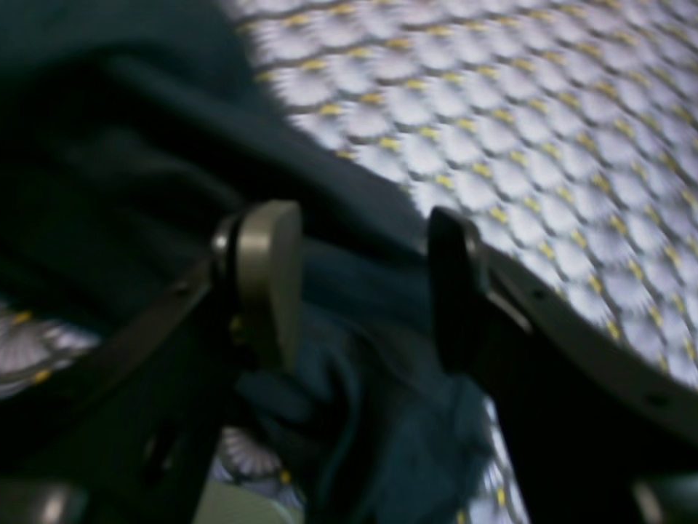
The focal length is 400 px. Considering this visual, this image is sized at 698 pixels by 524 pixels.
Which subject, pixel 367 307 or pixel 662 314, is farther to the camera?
pixel 662 314

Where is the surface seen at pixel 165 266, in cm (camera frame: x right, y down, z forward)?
(-8.1, 0.2, 17.9)

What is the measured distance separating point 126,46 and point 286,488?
21.3 centimetres

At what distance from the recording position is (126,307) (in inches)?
7.00

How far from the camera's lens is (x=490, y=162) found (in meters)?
0.239

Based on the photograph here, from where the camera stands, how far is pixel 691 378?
24.9 cm

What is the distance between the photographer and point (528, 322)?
7.3 cm

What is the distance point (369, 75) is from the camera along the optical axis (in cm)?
22.6

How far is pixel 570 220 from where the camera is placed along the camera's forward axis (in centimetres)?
24.7

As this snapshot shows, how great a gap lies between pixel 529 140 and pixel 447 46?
7.7 centimetres

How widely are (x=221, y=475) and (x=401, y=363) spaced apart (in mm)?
99

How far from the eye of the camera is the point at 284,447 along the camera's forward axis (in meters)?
0.184

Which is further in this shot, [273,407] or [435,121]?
[435,121]

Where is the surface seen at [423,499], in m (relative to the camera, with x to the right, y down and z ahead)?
(0.037, 0.116, 0.192)

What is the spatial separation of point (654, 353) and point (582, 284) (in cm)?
6.5

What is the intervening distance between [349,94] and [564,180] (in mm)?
146

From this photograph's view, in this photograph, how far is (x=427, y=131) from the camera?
9.09 inches

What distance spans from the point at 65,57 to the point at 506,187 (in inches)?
9.01

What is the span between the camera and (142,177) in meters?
0.174

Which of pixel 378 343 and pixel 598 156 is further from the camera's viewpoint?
pixel 598 156

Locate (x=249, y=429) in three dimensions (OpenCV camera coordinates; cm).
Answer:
(-4.7, 7.9, 19.0)
